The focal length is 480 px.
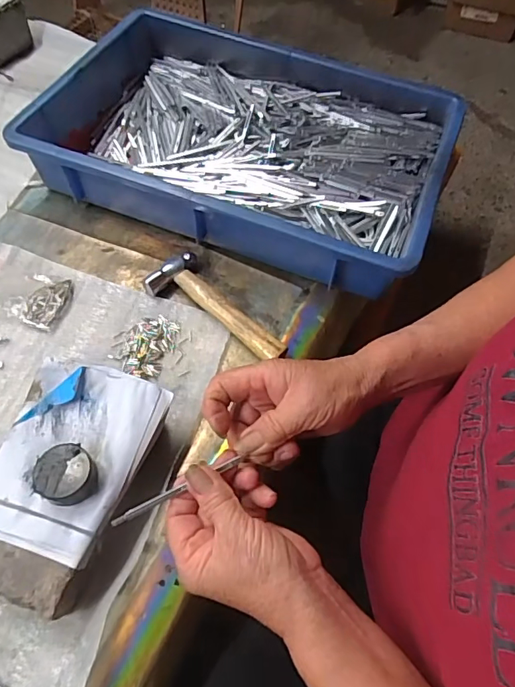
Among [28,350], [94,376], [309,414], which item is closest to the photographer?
[309,414]

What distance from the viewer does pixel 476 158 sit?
1.317 meters

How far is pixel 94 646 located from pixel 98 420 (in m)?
0.150

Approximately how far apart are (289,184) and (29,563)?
41.4 centimetres

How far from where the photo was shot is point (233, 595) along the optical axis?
11.02 inches

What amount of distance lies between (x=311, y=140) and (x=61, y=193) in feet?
0.946

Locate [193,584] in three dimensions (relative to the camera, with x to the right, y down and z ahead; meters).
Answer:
(-0.039, 0.145, 0.293)

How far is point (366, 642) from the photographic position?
0.899ft

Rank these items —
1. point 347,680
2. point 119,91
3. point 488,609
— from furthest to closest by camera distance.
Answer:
point 119,91 → point 347,680 → point 488,609

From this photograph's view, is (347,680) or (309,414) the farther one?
(309,414)

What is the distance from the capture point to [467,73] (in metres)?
1.452

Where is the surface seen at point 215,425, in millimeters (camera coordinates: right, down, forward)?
(-28, 54, 321)

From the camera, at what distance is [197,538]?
0.997 ft

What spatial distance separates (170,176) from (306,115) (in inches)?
6.97

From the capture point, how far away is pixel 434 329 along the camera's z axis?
0.351 metres

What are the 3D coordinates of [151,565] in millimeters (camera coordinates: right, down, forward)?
(-79, 165, 361)

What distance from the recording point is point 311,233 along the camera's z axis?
427mm

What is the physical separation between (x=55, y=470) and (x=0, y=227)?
1.016 ft

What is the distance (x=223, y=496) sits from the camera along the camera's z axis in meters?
0.306

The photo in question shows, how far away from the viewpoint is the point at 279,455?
330mm

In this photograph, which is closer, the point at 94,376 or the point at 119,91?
the point at 94,376

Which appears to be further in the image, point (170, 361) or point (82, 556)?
point (170, 361)

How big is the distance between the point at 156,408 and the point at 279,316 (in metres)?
0.160
